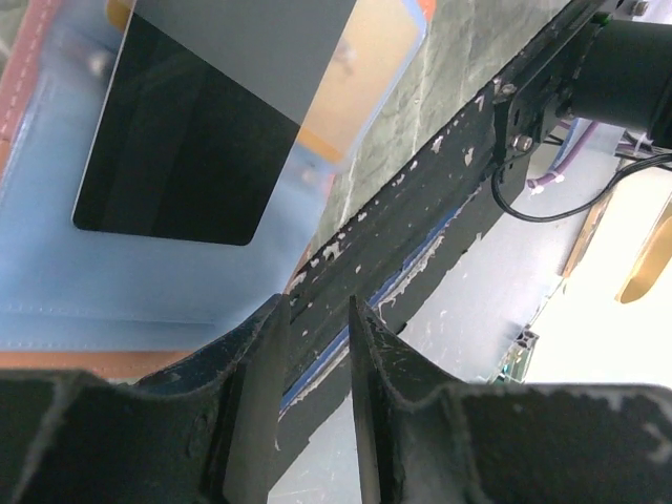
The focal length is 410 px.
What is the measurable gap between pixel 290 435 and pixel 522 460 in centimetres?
21.0

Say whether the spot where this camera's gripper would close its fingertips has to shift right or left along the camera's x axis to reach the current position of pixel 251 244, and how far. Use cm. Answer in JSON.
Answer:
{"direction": "left", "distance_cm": 3.1}

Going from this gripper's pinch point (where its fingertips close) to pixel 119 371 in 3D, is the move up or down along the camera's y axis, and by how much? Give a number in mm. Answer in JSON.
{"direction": "down", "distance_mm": 18}

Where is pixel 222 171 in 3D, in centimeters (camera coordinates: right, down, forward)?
(-3.4, -2.5, 12.3)

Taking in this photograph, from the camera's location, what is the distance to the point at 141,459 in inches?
1.75

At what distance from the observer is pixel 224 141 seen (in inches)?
4.63

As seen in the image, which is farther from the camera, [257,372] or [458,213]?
[458,213]

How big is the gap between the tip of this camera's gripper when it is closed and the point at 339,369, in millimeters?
92

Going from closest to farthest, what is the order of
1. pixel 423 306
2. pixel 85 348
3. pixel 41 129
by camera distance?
pixel 41 129 < pixel 85 348 < pixel 423 306

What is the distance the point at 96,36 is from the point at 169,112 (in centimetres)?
2.2

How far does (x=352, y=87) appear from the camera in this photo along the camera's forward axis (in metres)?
0.15

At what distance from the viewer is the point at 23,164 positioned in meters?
0.09

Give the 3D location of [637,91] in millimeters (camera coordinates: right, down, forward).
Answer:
(182, -98, 245)

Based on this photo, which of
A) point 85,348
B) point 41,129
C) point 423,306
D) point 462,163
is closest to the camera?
point 41,129

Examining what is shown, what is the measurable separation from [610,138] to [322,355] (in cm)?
50.0

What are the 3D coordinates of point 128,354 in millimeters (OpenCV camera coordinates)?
(-65, 32, 129)

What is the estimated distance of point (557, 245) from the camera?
563 millimetres

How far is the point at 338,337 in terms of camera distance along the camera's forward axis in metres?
0.22

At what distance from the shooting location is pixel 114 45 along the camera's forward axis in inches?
3.45

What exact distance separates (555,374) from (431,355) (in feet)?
2.07

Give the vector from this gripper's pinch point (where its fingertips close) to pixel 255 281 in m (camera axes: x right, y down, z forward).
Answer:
(-0.032, -0.008, 0.009)

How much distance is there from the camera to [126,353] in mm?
129

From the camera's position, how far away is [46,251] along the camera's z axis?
98 mm

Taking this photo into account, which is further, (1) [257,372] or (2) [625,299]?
(2) [625,299]

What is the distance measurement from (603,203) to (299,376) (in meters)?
0.62

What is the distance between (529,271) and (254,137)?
18.28 inches

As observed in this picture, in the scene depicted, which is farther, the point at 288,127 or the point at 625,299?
the point at 625,299
